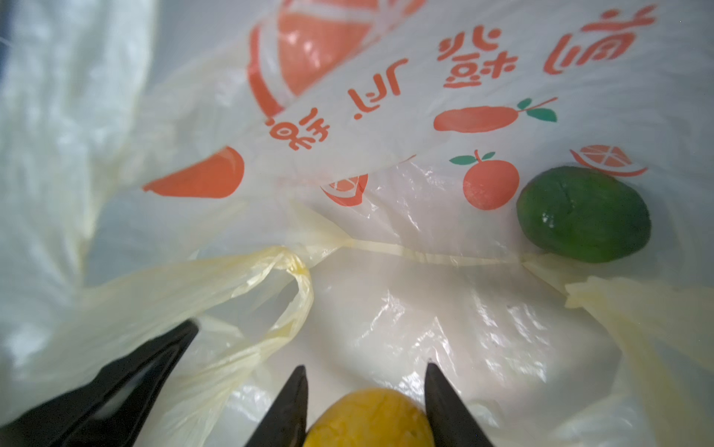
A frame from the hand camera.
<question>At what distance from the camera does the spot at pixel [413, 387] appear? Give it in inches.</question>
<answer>8.8 inches or so.</answer>
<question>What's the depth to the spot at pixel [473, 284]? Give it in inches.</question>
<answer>Estimated at 8.8 inches.</answer>
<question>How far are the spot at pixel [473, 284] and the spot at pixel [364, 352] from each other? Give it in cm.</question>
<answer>That's roughly 11.9 centimeters.</answer>
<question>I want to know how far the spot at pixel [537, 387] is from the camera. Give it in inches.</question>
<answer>Looks like 7.6 inches.</answer>
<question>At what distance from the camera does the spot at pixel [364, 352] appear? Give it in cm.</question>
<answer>24.5 centimeters.</answer>
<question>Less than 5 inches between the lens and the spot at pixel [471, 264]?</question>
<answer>Nope.</answer>
